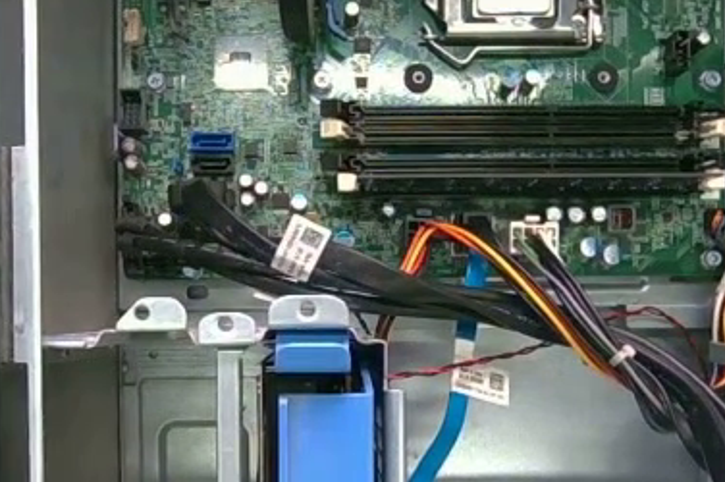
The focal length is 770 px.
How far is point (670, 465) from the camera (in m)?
0.329
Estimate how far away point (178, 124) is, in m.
0.308
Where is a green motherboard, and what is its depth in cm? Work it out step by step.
Location: (213, 64)
Edge pixels: (120, 66), (724, 66)
Size in the image = 724 - 120 = 604 px
Physical size ≈ 24.5 cm
Depth = focal length * physical size / size in the image = 770 * 24.5 / 604 = 31.2 cm
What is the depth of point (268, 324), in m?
0.166
